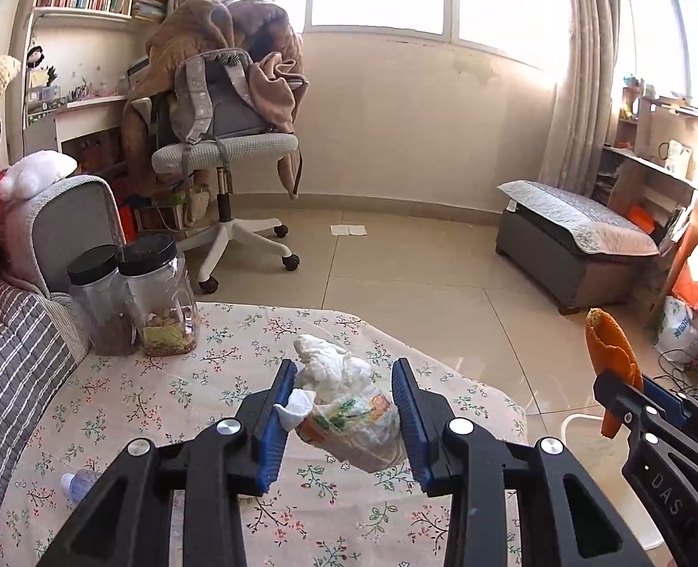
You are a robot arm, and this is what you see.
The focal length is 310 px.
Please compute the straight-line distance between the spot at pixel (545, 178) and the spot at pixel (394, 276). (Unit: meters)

1.032m

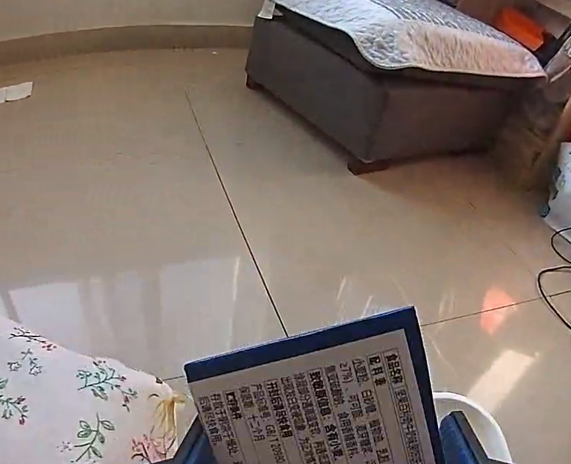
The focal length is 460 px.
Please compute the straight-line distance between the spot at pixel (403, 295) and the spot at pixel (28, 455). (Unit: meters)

0.651m

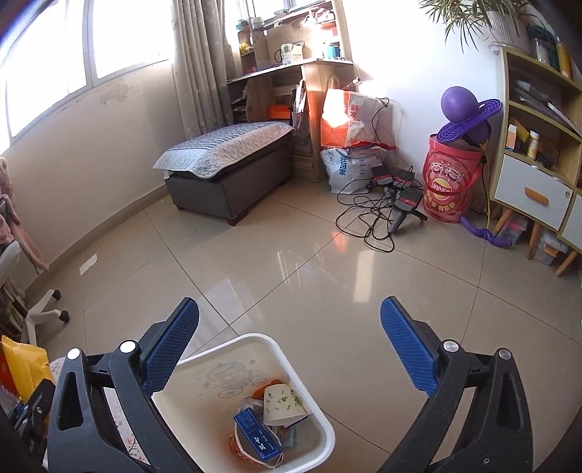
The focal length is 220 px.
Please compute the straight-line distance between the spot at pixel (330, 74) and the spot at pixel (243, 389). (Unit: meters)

1.389m

